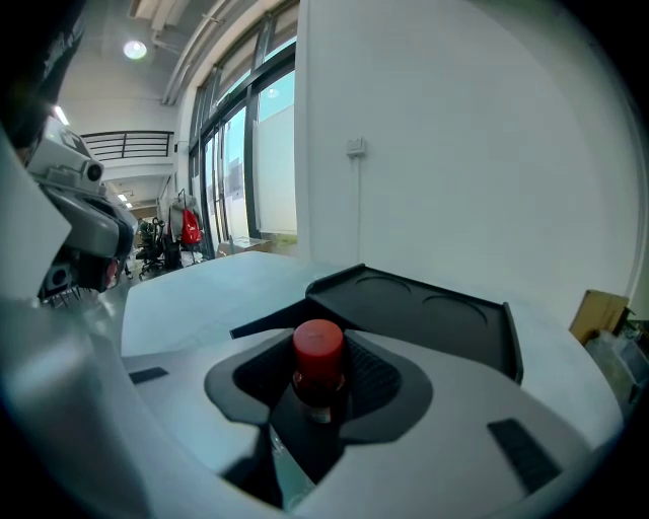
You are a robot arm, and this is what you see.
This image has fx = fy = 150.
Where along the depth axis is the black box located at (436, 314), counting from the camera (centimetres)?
14.2 cm
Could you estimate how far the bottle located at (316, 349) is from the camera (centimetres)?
8.9 cm
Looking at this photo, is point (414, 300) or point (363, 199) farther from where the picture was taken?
point (363, 199)
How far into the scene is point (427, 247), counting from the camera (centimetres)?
54.5 cm
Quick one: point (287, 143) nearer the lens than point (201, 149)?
yes
